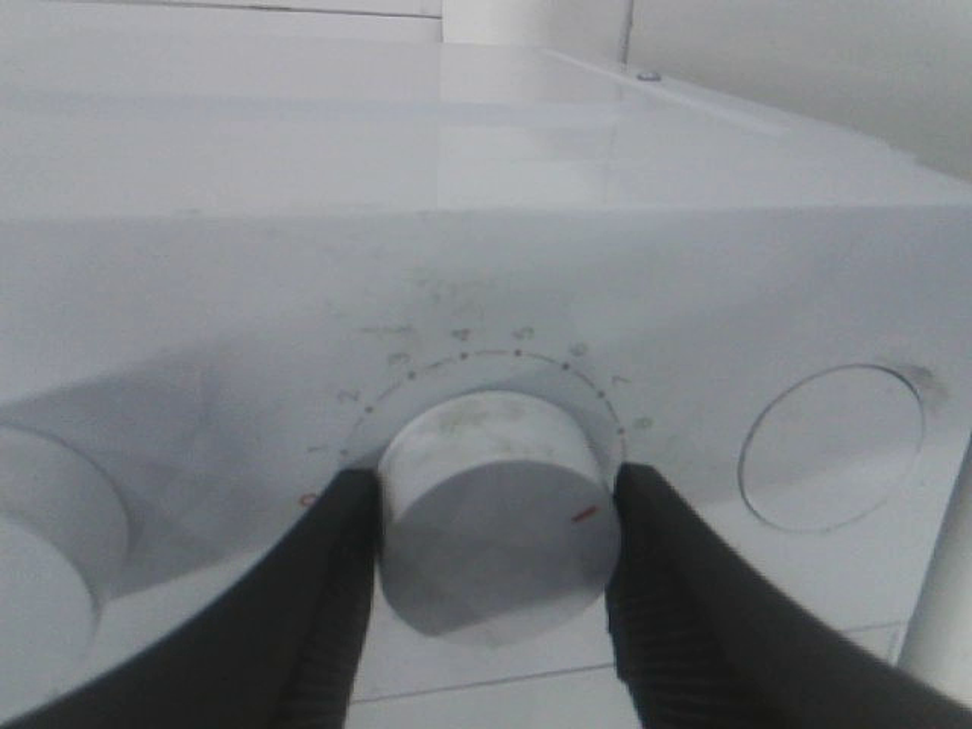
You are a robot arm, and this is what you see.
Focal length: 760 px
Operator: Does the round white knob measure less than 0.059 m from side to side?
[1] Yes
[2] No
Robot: 1
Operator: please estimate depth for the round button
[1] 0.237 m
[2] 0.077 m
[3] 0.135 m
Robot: 3
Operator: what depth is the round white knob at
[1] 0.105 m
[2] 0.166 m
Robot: 1
